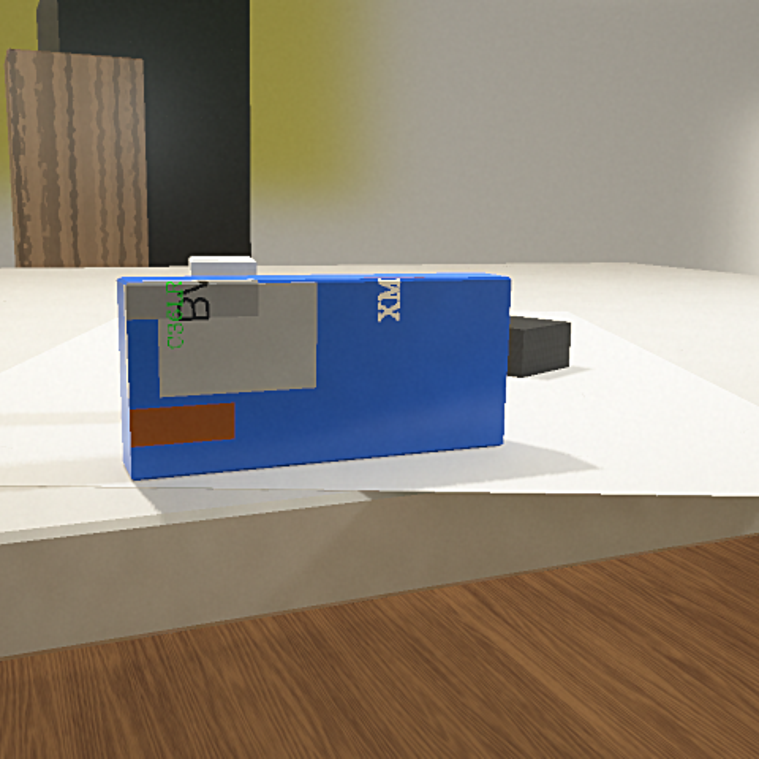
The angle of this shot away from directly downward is 79°.
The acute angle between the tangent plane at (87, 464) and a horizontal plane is 0°.
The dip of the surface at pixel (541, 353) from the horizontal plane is 90°.
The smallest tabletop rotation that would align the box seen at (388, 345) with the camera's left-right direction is 23°.
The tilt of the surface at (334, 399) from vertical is 0°.
